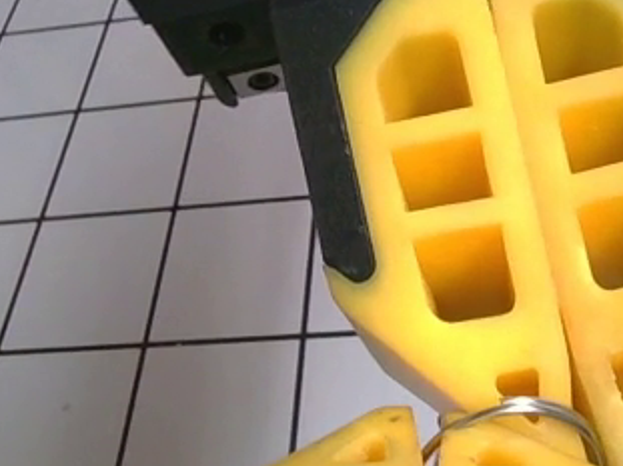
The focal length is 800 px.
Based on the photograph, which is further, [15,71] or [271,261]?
[15,71]

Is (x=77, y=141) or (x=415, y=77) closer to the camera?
(x=415, y=77)

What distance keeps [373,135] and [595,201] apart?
0.027m

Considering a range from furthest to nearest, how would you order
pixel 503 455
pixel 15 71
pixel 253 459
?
pixel 15 71 → pixel 253 459 → pixel 503 455

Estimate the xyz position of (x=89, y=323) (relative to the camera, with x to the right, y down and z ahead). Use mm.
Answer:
(-138, 56, 525)

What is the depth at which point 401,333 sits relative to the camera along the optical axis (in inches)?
3.60

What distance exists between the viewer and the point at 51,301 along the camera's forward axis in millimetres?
542

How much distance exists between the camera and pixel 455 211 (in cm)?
9.1

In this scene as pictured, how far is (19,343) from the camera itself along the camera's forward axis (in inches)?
20.93

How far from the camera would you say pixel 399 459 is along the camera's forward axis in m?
0.080

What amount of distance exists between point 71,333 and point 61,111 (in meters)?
0.201

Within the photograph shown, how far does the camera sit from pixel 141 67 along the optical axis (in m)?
0.645

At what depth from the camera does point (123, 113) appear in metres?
0.621

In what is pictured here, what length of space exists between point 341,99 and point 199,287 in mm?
431

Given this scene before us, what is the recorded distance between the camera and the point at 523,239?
0.293 ft

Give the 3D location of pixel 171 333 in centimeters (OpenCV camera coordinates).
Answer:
(-8.4, 6.0, 50.4)

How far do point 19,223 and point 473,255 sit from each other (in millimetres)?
541

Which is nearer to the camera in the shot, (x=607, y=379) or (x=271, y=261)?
(x=607, y=379)

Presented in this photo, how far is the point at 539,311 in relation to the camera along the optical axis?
0.291 feet

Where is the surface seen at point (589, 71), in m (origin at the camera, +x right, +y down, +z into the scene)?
(0.037, -0.021, 0.100)

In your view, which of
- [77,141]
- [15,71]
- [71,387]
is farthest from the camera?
[15,71]

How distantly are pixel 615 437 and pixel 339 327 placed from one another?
39.0 centimetres

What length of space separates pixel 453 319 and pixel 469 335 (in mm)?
15
